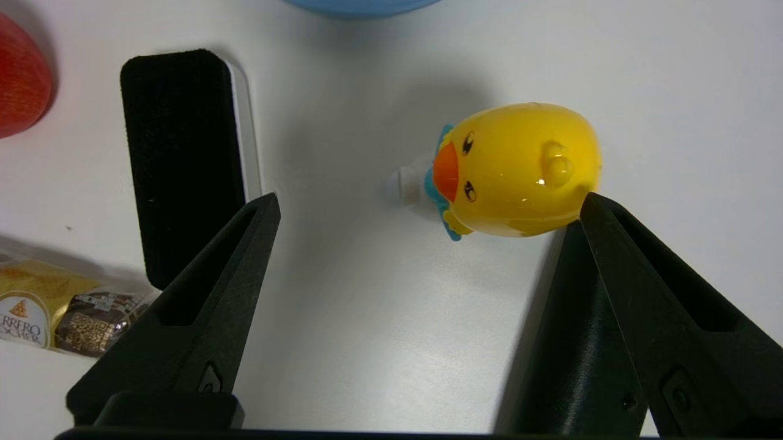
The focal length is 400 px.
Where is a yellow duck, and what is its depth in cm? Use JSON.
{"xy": [512, 178], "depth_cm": 13.0}
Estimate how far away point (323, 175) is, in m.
0.241
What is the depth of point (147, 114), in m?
0.206
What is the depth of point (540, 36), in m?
0.245
